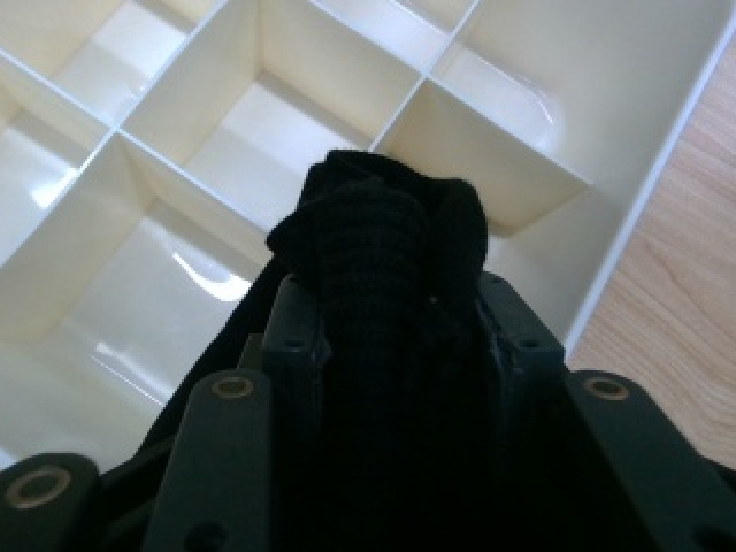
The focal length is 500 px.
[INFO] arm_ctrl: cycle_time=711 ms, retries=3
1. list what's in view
gripper, black fabric item, white divided tray, wood-look surface
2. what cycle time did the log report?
711 ms
3. Give the depth of the black cloth seen at [385, 242] relative to the camera. Report lengths in inches. Leave out the unit.
3.3
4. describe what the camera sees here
A dark gripper is holding a bunched black knit fabric item over a white divided tray on a light wood-look surface.
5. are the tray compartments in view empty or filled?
they look empty
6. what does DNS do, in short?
translates domain names to IP addresses
7. From the camera's point of view, is the surface at [249, 164] more than 5 inches away? (yes/no)
yes
